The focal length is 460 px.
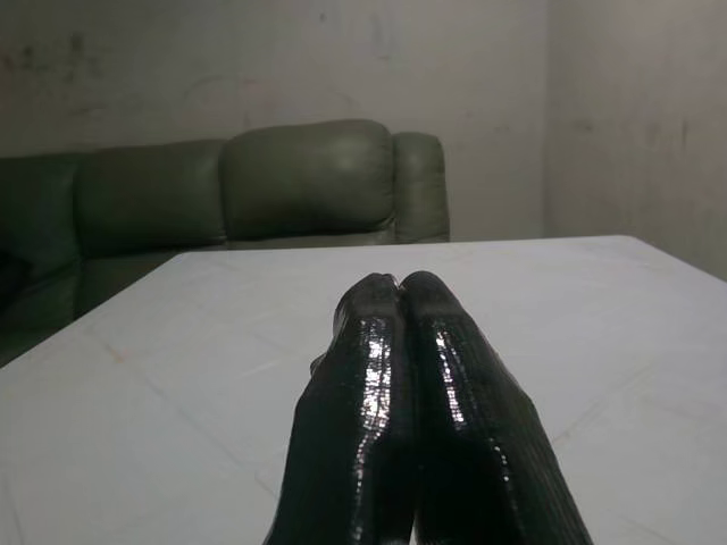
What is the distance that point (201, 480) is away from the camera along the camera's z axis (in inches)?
11.08

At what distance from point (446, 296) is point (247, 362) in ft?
1.194

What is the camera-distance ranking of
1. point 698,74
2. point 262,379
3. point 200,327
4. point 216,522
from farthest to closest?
point 698,74 → point 200,327 → point 262,379 → point 216,522

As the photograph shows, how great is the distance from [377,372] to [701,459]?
29.6 centimetres

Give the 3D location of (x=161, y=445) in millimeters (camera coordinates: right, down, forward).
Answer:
(-138, 124, 316)

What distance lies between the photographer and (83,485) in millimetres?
284

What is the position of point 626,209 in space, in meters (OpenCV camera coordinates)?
(0.605, -0.128, 1.060)

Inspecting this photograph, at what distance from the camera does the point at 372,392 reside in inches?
2.45

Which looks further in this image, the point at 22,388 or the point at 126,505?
the point at 22,388

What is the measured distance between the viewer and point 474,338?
72 millimetres

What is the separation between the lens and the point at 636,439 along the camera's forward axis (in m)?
0.286

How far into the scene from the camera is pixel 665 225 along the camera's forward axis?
0.913 meters

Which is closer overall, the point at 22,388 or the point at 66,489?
the point at 66,489

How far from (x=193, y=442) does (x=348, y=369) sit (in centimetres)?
29.7

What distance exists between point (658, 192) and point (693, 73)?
22.2cm

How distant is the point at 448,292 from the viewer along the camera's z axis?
9.1 cm

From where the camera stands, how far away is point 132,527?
251mm

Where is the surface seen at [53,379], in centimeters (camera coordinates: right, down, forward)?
(-27.8, 10.3, 41.4)

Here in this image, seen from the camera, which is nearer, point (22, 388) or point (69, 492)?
point (69, 492)

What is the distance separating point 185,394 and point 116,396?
59 mm

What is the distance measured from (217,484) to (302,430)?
255 mm

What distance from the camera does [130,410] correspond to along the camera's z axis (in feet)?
1.180

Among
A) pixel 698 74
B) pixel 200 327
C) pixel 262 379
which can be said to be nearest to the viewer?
pixel 262 379
